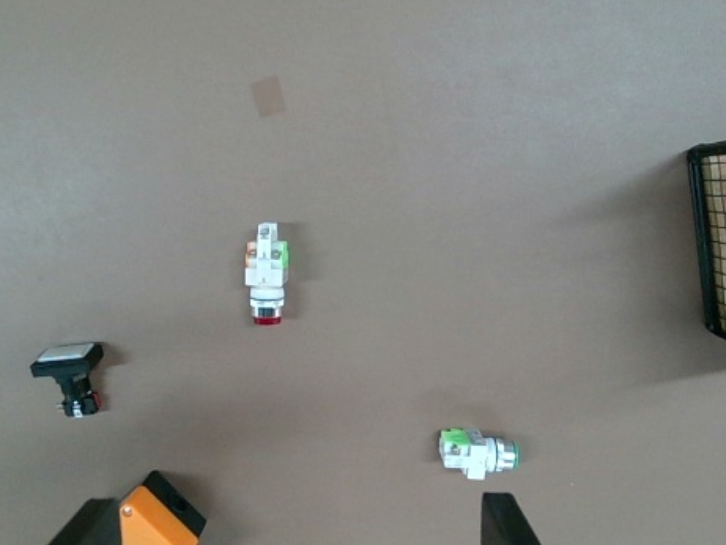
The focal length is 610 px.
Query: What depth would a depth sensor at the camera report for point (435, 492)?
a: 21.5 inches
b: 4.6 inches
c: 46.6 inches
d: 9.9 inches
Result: a
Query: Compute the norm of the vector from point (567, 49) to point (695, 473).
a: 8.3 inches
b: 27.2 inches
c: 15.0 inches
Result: c
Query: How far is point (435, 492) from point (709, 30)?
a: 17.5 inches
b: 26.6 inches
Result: a
